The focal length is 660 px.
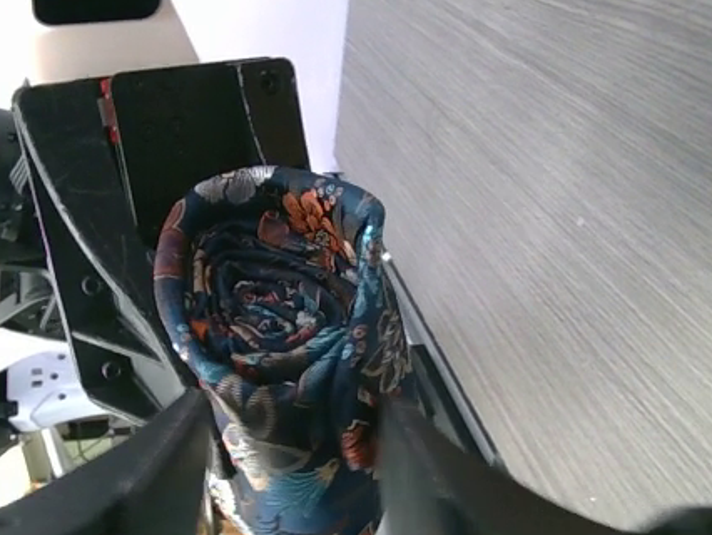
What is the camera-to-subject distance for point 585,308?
34.2 centimetres

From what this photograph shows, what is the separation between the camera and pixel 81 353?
0.672 feet

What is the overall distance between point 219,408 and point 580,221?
25.4cm

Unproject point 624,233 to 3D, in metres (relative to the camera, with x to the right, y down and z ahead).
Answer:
(0.123, -0.015, 0.313)

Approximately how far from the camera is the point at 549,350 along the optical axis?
0.375 metres

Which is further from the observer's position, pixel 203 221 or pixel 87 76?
pixel 87 76

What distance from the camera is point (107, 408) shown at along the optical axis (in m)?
0.201

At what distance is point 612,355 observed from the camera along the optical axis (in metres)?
0.323

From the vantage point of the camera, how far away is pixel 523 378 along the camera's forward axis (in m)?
0.402

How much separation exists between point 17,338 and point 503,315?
1.017ft

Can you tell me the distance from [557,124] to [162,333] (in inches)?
10.30

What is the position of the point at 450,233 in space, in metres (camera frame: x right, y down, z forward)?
(0.069, -0.024, 0.492)

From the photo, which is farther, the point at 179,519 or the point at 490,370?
the point at 490,370

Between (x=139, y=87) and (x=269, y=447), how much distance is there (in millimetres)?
121

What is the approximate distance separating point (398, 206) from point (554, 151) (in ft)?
0.790

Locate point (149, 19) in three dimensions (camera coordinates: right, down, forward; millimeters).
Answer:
(-69, -83, 220)

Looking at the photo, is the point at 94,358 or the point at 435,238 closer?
the point at 94,358

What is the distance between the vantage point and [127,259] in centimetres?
18.0

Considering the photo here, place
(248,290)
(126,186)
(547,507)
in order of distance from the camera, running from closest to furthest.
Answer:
(547,507)
(248,290)
(126,186)

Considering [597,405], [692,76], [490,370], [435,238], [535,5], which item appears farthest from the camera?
[435,238]

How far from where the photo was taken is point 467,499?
0.080 m

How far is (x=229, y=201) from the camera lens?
177 mm

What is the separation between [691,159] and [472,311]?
21.1 cm
